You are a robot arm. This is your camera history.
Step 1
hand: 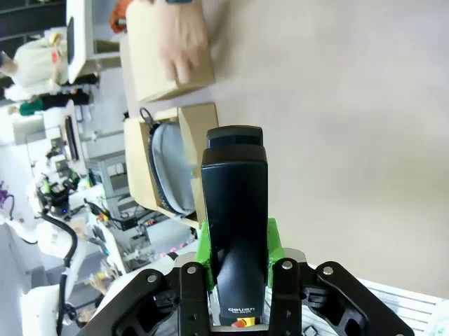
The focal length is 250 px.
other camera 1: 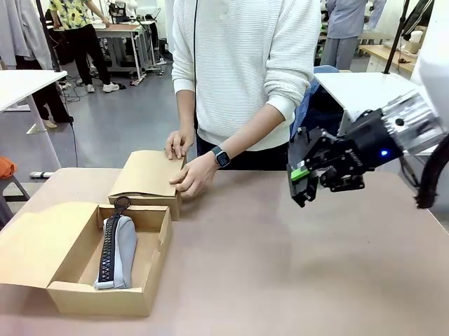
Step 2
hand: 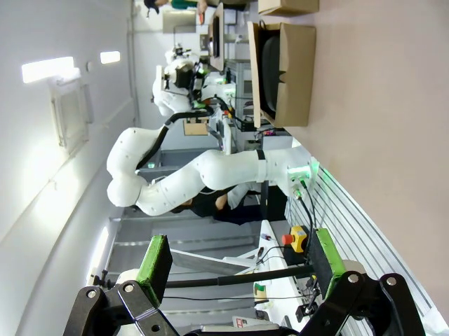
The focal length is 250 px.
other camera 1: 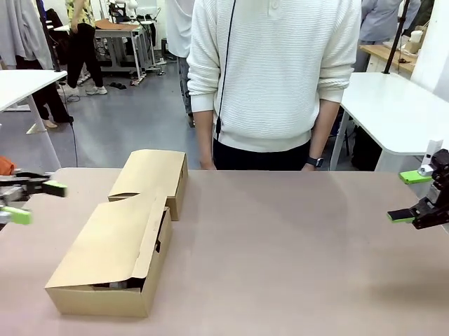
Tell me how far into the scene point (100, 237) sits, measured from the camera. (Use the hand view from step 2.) ~309 cm
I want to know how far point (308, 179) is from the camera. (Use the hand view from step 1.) ~38 cm
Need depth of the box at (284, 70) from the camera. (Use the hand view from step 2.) ~51 cm
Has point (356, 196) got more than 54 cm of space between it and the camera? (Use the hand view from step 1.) no
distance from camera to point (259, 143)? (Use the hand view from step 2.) ~269 cm
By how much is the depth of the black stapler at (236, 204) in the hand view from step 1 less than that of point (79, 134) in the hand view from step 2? 256 cm
